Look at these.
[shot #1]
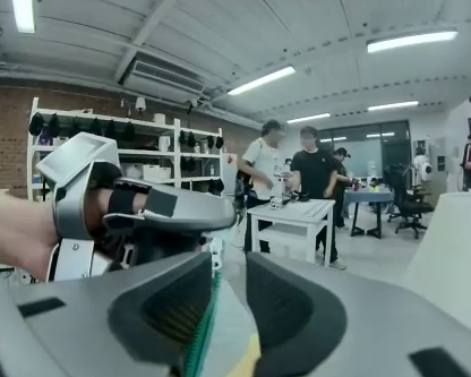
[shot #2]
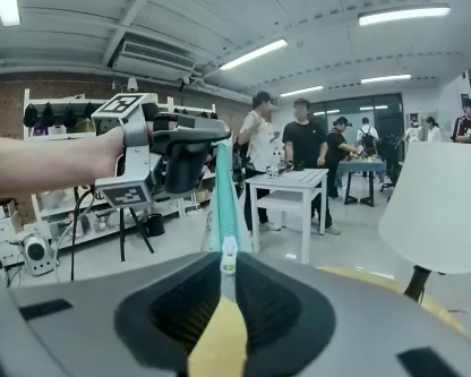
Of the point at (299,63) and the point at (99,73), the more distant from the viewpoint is the point at (299,63).
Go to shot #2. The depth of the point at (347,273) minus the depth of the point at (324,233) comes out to -1.56 m.
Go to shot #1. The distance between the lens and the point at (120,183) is 0.13 m.
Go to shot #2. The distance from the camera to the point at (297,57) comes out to 2.86 m.
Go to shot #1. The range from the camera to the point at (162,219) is 0.12 m.
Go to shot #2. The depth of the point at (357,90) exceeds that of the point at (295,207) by 2.72 m.
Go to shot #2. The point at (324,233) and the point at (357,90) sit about 4.90 m from each other.
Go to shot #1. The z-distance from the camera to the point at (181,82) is 2.49 m.
